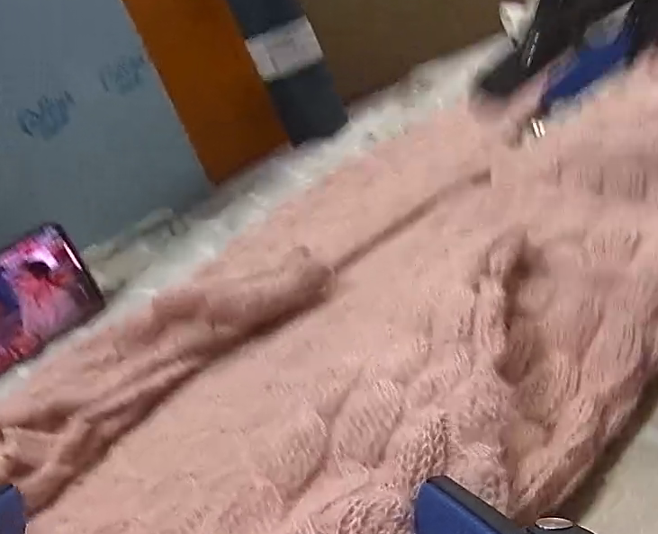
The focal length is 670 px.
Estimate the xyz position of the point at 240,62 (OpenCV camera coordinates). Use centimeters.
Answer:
(-8.5, -21.0, 66.3)

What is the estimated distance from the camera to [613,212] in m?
0.265

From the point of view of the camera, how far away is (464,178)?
35.5 cm

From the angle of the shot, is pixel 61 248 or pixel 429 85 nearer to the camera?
pixel 61 248

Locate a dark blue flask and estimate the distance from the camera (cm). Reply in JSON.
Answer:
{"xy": [277, 33], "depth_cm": 60.1}

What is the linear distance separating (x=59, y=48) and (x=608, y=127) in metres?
0.407

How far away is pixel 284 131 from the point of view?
697 millimetres

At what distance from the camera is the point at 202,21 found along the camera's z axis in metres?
0.634

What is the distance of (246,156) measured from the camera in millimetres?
677

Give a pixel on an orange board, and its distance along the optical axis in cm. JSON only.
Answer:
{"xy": [193, 21], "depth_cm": 62.9}

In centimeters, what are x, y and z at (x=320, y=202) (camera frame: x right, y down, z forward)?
(-0.5, -3.9, 40.8)

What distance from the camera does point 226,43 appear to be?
0.651 m

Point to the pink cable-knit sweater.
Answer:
(356, 388)

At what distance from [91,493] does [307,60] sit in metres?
0.489

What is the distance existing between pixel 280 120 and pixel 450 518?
0.562 meters

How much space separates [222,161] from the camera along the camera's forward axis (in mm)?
663

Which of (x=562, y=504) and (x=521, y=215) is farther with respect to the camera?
(x=521, y=215)

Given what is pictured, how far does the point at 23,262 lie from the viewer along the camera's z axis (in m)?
0.421

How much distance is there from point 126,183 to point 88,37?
13.0 cm

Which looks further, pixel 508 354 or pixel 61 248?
pixel 61 248
